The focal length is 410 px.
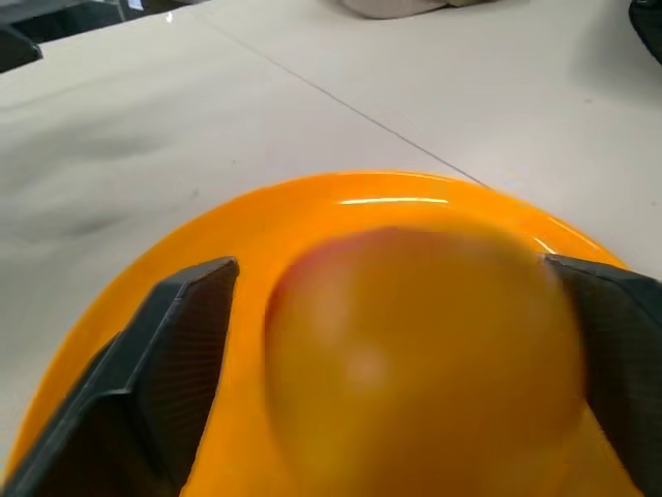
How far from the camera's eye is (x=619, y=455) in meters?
0.069

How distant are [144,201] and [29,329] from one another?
0.091 m

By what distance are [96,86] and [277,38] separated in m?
0.187

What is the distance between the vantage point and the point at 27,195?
0.250 meters

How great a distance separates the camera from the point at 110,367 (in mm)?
59

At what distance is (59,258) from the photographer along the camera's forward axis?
202 millimetres

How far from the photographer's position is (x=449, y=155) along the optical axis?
0.238 metres

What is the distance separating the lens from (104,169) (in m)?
0.268

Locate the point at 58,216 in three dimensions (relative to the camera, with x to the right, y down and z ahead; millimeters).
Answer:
(-151, -18, 229)

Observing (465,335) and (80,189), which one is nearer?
(465,335)

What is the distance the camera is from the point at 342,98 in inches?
12.16

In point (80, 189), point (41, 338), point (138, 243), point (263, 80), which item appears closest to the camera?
point (41, 338)

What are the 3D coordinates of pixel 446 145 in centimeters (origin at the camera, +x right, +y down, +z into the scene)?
(7.3, -6.2, 24.6)

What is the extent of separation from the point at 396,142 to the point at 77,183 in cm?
20.4

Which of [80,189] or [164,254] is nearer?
[164,254]

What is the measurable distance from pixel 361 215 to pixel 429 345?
116 millimetres

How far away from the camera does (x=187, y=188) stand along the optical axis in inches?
9.38

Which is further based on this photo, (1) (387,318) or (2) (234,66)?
(2) (234,66)

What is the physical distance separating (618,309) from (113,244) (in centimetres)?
20.9

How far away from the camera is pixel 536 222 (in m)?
0.164

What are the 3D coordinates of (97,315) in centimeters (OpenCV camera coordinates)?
(-8.4, 2.5, 15.0)

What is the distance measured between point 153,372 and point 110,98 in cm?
37.4

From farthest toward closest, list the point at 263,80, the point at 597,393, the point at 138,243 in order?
the point at 263,80, the point at 138,243, the point at 597,393
